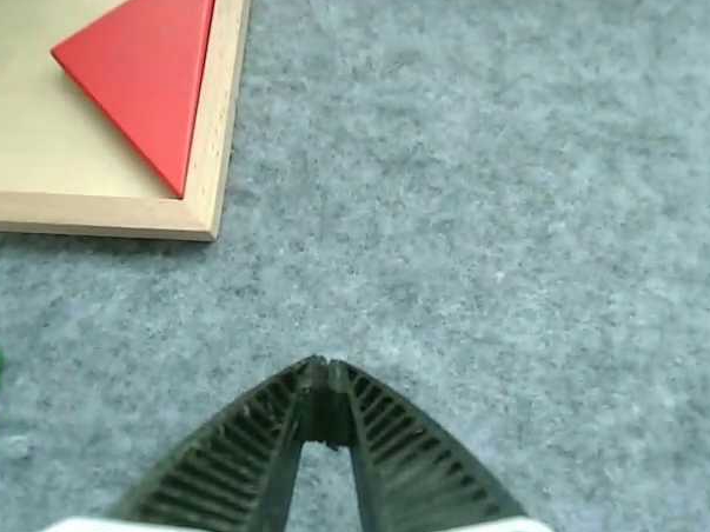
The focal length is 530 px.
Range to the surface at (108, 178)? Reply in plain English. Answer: Relative to the camera, the surface at (108, 178) sits at a depth of 16.5 centimeters.
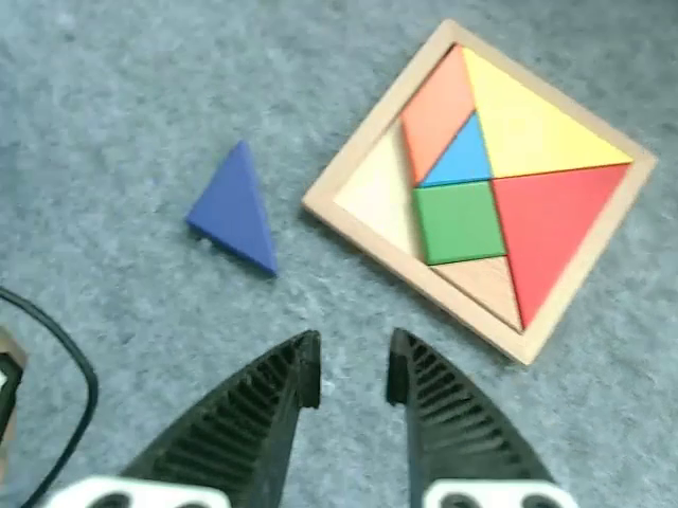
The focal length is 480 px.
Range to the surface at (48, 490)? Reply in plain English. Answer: Relative to the camera, the surface at (48, 490) sits at a depth of 19.3 centimeters.
